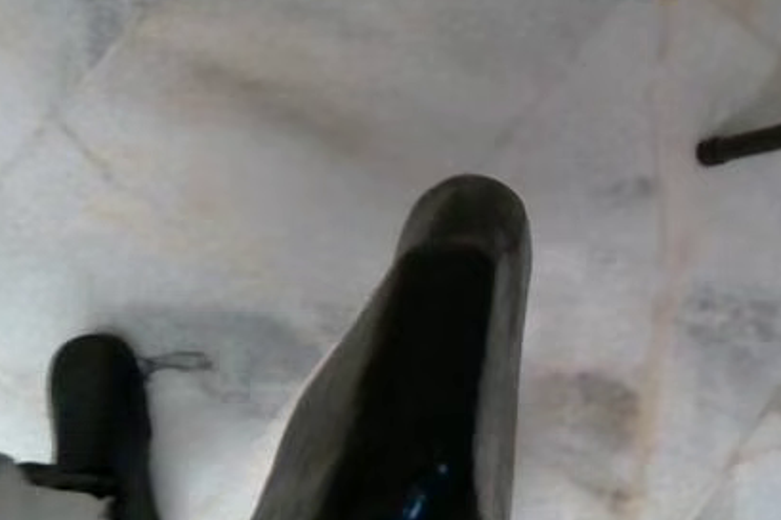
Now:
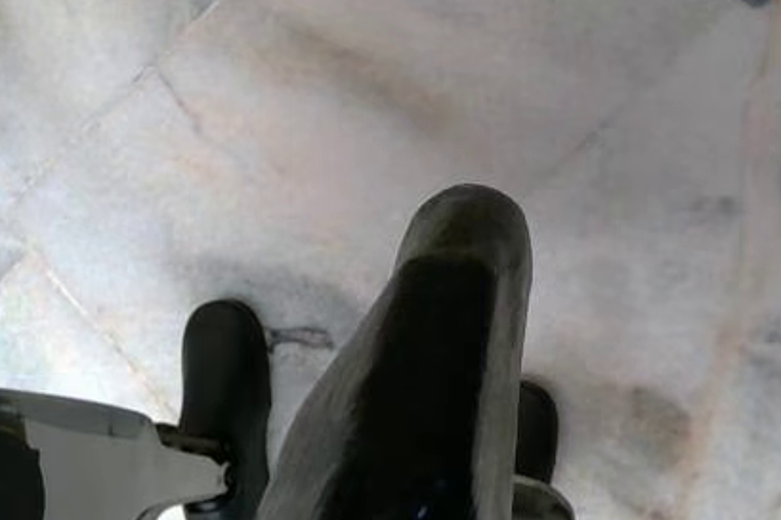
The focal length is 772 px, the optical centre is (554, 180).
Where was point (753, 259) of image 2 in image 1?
[676, 233]
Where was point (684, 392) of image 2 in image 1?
[628, 371]
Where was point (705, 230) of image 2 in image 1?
[628, 212]
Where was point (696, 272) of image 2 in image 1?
[624, 253]
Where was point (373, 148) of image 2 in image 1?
[292, 173]
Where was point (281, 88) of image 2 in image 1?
[191, 126]
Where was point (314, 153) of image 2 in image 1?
[232, 187]
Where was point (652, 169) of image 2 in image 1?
[569, 160]
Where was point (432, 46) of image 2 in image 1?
[340, 67]
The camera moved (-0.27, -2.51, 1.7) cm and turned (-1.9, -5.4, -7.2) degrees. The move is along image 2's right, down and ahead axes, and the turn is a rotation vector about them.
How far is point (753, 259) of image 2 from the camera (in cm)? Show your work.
Match in image 1: (676, 233)
Lens distortion: small
With the camera's turn undone = (676, 233) rotated by (1.9, 5.4, 7.2) degrees = (745, 228)
Parallax in y = 228 − 259 = -31 px
Pixels from centre = 228 − 180 = 48 px
Depth = (focal length × move down − pixels from centre × move ahead) ÷ parallax = (772 × (-2.51) − 48 × 1.7) ÷ (-31) = (-1937.72 − 81.6) ÷ (-31) = -2019.32 ÷ (-31) = 65.1 cm
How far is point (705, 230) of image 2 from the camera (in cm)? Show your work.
Match in image 1: (628, 212)
Lens distortion: small
With the camera's turn undone = (628, 212) rotated by (1.9, 5.4, 7.2) degrees = (699, 200)
Parallax in y = 200 − 230 = -30 px
Pixels from centre = 200 − 180 = 20 px
Depth = (focal length × move down − pixels from centre × move ahead) ÷ parallax = (772 × (-2.51) − 20 × 1.7) ÷ (-30) = (-1937.72 − 34) ÷ (-30) = -1971.72 ÷ (-30) = 65.7 cm
